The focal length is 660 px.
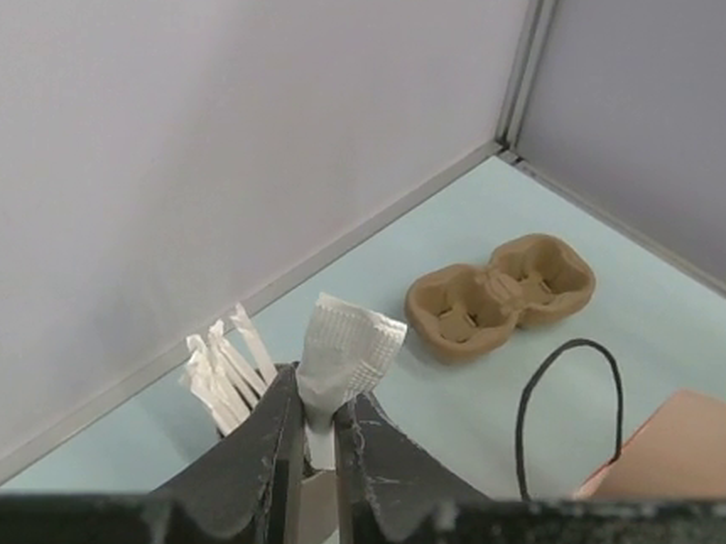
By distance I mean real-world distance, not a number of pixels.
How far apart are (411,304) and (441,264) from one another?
14.2 cm

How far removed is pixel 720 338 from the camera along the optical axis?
2.560 ft

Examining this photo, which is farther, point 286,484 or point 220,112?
point 220,112

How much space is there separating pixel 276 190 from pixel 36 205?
26.7 cm

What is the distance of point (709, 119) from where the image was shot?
80.6 centimetres

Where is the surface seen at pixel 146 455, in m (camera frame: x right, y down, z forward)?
(-0.217, 0.183, 0.638)

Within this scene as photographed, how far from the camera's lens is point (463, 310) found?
754mm

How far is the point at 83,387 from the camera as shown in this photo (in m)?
0.663

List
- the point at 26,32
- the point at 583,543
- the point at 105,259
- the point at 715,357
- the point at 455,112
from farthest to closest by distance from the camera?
1. the point at 455,112
2. the point at 715,357
3. the point at 105,259
4. the point at 26,32
5. the point at 583,543

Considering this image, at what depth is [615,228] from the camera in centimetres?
91.5

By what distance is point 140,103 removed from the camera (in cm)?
52.1

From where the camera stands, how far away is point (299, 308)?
2.537 ft

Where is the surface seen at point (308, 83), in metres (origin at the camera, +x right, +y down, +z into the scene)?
(-0.054, -0.183, 0.649)

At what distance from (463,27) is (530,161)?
0.957 ft

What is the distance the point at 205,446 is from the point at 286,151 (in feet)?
1.025

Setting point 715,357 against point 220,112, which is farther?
point 715,357

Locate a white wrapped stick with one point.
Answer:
(346, 350)

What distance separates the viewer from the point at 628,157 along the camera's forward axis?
907 mm
